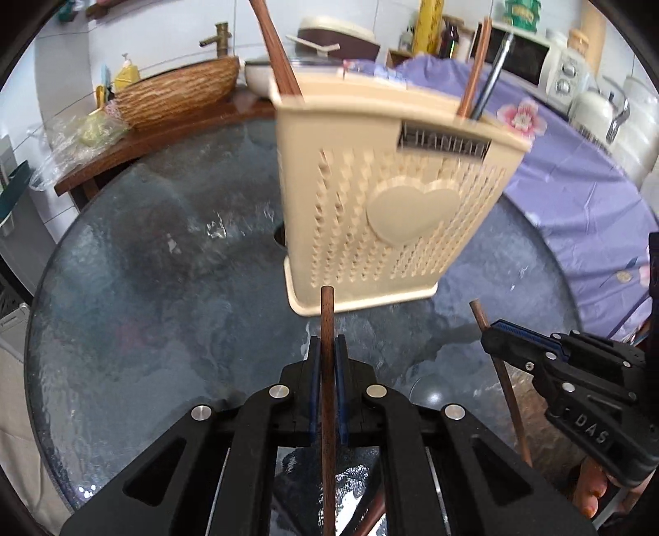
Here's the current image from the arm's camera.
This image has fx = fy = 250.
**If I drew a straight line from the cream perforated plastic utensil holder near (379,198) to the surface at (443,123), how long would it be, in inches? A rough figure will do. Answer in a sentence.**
Taking depth into account, the cream perforated plastic utensil holder near (379,198) and the surface at (443,123) are 2 in apart.

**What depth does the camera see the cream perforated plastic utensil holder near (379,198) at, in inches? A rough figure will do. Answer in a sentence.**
The range from the camera to the cream perforated plastic utensil holder near (379,198) is 5 in.

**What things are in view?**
In view are a cream holder, chopsticks, a black gripper, a round dark table, a woven basket, a purple cloth, a microwave and a kettle.

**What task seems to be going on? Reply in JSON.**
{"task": "placing chopsticks into a holder"}

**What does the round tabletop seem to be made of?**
It seems to be made of dark glass or a similar glossy material.

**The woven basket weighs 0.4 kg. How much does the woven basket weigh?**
0.4 kg

